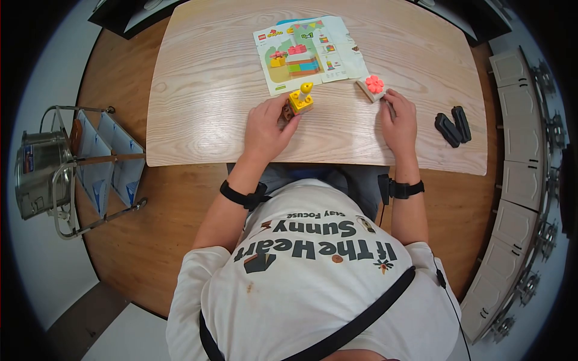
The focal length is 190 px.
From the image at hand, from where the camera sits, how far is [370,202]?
53.9cm

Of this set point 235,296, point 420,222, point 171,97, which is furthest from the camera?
point 171,97

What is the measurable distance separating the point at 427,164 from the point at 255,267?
0.456 meters

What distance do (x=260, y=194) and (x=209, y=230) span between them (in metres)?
0.137

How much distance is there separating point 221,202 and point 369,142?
34.0cm

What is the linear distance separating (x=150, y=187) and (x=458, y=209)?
2.531m

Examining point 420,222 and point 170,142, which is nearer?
point 420,222

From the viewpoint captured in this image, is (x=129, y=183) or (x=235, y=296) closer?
(x=235, y=296)

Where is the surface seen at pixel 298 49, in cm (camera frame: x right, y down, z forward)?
(1.5, -32.5, 33.8)

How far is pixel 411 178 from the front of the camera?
33.6 cm

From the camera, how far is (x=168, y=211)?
1.212m

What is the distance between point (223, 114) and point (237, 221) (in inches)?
9.46

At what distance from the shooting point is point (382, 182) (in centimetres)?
39.4

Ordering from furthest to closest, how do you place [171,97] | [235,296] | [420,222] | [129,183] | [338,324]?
1. [129,183]
2. [171,97]
3. [420,222]
4. [235,296]
5. [338,324]

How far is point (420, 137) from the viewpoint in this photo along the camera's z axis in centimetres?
36.9

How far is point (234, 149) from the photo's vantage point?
0.396 m

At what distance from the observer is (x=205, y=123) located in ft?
1.258

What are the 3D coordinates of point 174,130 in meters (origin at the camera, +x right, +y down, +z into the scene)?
(-0.298, -0.154, 0.384)

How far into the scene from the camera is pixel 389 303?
0.544 feet

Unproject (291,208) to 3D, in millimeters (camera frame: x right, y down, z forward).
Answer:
(0, 31, 336)

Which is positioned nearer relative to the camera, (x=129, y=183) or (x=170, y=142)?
(x=170, y=142)

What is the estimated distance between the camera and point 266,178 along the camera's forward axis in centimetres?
56.4

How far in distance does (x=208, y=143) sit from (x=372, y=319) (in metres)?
0.447
